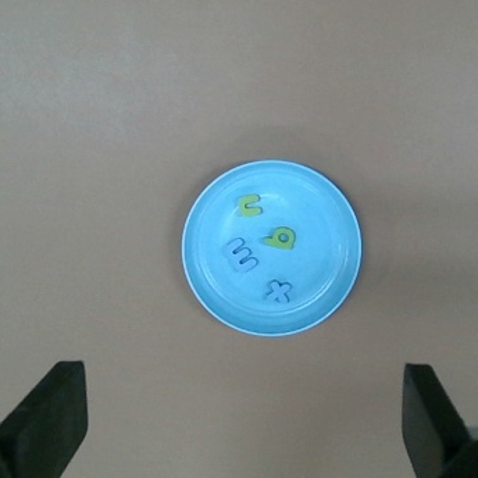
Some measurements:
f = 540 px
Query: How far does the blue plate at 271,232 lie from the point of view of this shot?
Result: 619 mm.
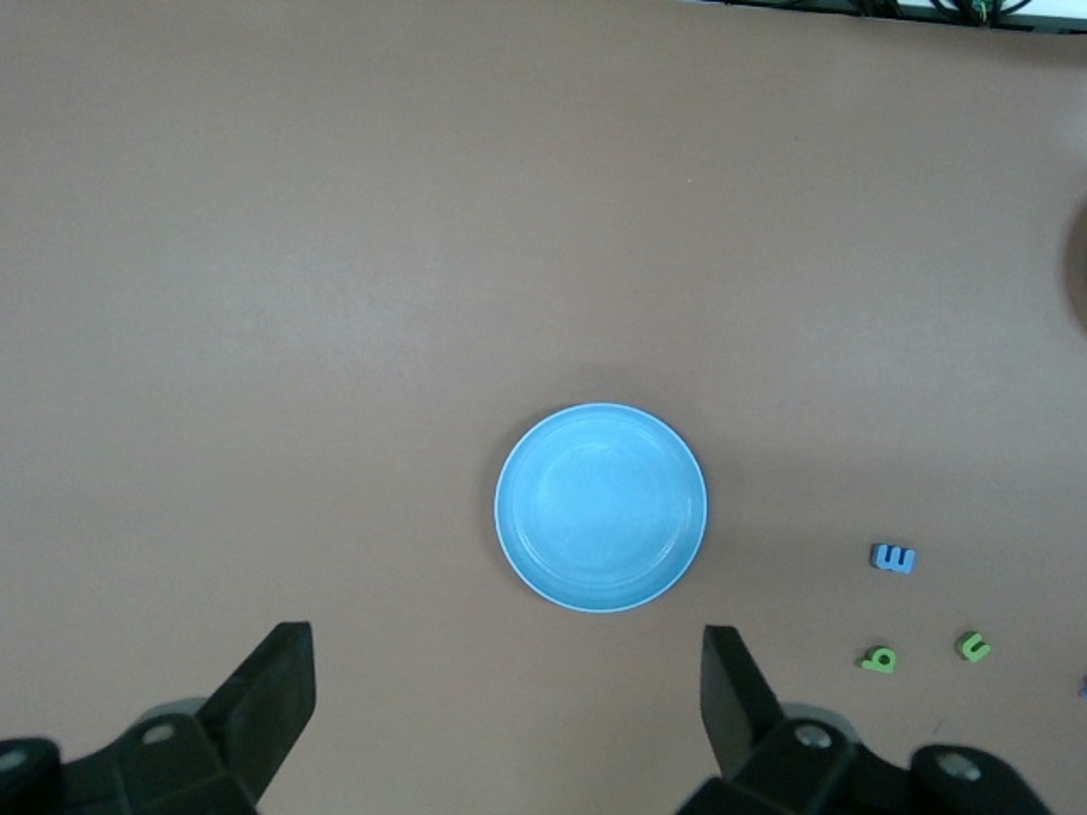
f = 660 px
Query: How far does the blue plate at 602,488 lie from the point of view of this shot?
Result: 639 mm.
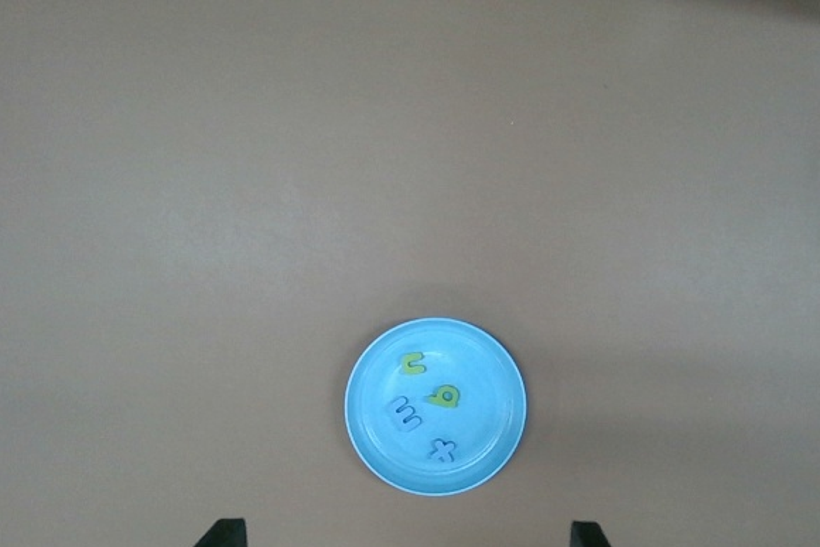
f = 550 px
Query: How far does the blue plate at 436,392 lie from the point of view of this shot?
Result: 623 mm.
